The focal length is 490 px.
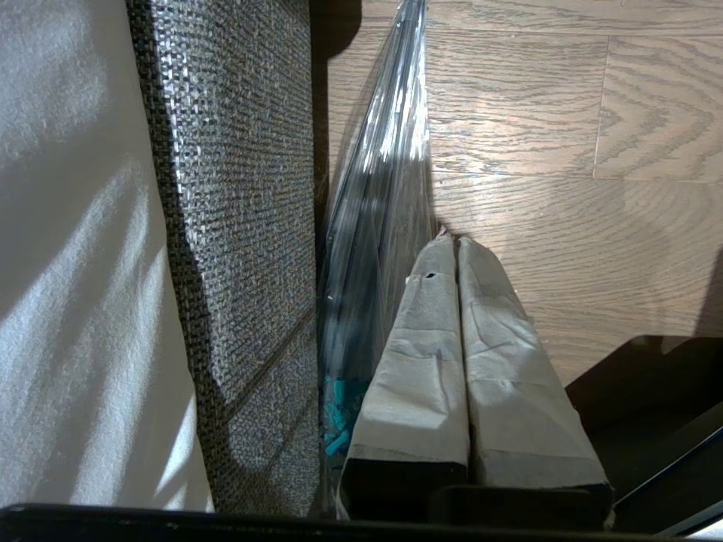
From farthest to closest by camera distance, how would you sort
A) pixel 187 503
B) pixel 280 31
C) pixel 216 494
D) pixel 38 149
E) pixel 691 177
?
pixel 691 177 > pixel 280 31 > pixel 216 494 > pixel 187 503 > pixel 38 149

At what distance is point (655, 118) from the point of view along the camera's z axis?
1.479 ft

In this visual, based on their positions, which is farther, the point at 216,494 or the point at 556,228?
the point at 556,228

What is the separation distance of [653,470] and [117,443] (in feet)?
1.151

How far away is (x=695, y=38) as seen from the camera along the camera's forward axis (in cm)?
43.0

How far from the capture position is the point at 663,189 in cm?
46.4

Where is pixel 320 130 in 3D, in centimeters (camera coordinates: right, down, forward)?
(-4.1, -13.9, 49.1)

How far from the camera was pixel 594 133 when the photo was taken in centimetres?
46.1

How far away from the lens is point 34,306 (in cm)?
12.8

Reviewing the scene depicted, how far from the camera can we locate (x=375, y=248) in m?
0.468

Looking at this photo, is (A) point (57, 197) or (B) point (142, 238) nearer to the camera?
(A) point (57, 197)

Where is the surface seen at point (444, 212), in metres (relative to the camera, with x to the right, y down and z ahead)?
(0.084, -0.060, 0.497)

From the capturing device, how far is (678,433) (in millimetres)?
339

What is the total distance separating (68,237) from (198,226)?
7.2 cm

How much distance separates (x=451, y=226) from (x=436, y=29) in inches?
7.45

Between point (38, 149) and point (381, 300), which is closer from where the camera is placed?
point (38, 149)

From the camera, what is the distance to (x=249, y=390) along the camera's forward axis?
26.1 centimetres

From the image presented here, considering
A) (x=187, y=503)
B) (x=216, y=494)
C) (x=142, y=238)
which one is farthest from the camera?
(x=216, y=494)

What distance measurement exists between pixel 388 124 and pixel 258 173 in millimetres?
233

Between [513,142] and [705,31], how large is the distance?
202 mm

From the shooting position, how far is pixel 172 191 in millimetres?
200

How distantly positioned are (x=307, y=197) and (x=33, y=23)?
0.823ft

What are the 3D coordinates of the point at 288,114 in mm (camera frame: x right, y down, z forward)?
(-47, -100, 319)
